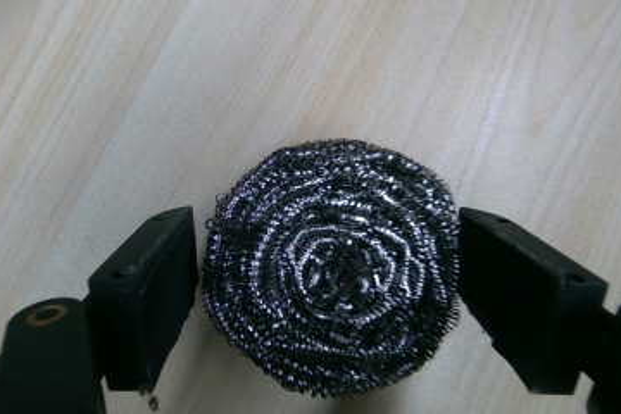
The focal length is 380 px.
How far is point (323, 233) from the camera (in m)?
0.076
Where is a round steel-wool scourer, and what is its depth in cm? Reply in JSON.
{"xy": [330, 271], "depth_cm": 7.6}
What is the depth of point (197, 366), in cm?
11.0
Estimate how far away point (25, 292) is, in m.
0.109
